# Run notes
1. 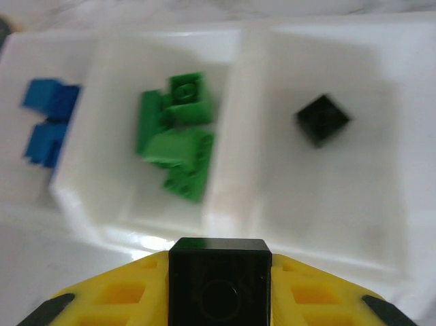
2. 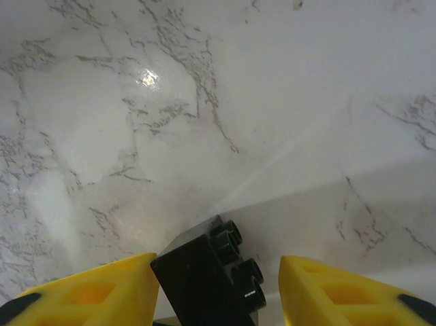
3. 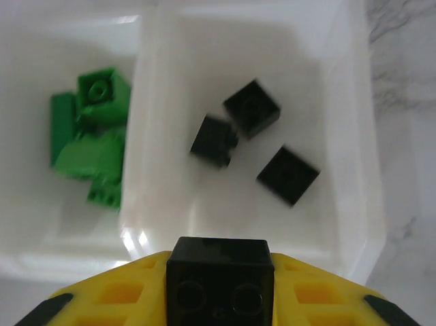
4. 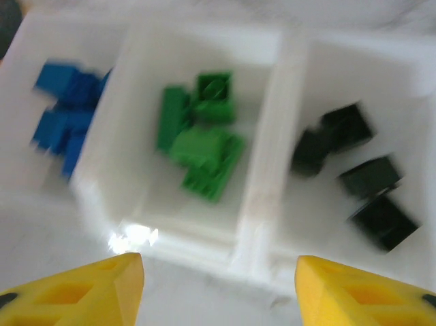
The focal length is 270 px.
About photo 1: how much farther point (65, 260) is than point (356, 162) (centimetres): 5
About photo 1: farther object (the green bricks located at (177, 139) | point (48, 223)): point (48, 223)
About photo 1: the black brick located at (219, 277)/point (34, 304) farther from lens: point (34, 304)
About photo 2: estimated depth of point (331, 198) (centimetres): 10
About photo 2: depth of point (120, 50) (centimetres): 11
